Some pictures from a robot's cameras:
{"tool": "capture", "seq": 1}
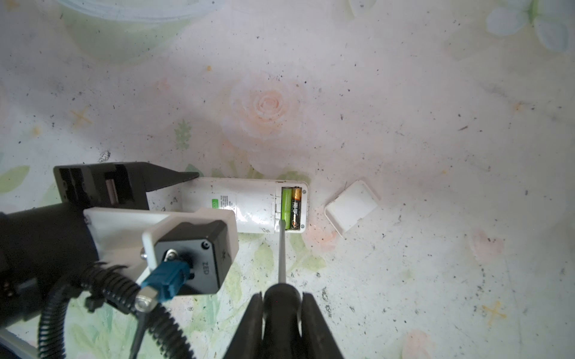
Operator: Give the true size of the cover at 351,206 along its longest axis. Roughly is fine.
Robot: 2 in
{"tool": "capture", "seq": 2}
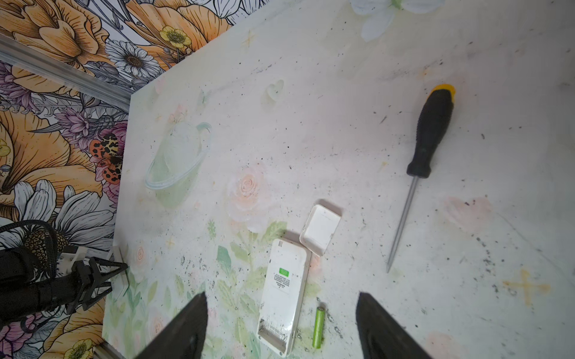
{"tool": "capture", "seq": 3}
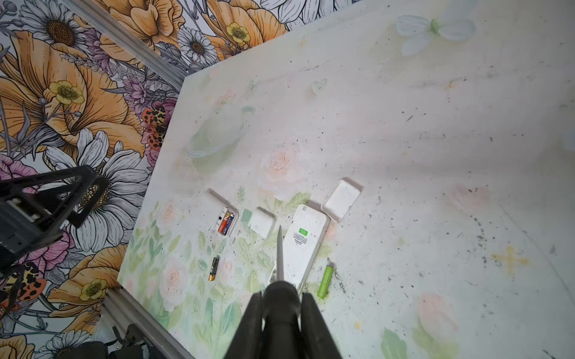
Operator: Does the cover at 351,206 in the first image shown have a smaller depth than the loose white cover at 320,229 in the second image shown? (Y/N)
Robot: Y
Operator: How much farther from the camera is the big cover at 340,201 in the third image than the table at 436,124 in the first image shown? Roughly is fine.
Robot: 3 in
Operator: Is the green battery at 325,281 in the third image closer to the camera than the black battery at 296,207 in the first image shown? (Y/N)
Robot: N
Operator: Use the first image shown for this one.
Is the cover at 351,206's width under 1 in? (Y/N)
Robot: N
